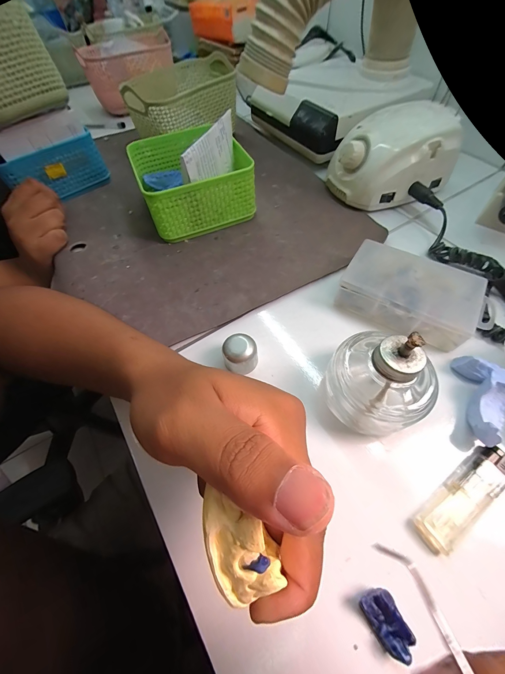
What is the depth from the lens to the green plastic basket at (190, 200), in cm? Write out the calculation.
Edge pixels: (142, 196), (253, 160)
True size across the line of sight ≈ 15.0 cm
Size in the image = √((253 - 142)² + (196 - 160)²) = 117 px
Focal length ≈ 260 px
Distance from the camera = focal length × true size / size in the image = 260 × 15.0 / 117 = 33.3 cm
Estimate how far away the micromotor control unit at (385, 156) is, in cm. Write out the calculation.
Edge pixels: (326, 183), (462, 129)
True size across the line of sight ≈ 18.8 cm
Size in the image = √((462 - 326)² + (183 - 129)²) = 146 px
Distance from the camera = focal length × true size / size in the image = 260 × 18.8 / 146 = 33.5 cm
